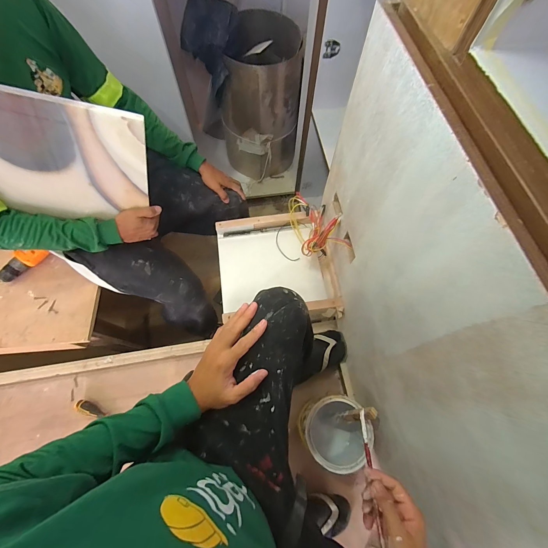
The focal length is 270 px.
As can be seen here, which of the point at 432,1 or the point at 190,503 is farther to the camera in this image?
the point at 432,1

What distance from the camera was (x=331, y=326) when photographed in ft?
3.015

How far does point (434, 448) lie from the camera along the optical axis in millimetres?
461

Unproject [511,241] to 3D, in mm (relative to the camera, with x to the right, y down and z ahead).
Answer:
(236, -32, 271)

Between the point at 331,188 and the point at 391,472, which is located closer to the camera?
the point at 391,472

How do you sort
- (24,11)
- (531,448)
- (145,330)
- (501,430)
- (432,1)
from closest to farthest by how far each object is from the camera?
(531,448) < (501,430) < (432,1) < (24,11) < (145,330)

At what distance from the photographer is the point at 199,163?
900mm

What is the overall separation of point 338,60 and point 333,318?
0.842m

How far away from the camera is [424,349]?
438 millimetres

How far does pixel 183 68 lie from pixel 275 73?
56.4cm

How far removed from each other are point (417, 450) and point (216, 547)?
1.456ft

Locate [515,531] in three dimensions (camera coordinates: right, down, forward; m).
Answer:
(0.284, 0.303, 0.321)

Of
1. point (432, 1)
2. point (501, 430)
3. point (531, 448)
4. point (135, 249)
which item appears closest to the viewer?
point (531, 448)

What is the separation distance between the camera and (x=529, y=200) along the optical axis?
11.07 inches

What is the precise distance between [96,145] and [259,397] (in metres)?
0.597

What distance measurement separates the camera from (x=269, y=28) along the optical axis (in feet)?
3.577

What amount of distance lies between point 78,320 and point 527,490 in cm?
94.4

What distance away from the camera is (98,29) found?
0.823 metres

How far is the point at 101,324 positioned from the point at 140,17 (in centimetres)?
111.0

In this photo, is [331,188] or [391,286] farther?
[331,188]

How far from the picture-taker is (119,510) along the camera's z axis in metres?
0.196

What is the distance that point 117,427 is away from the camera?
380 mm

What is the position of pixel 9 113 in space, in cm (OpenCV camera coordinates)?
(-46.5, -28.2, 48.0)
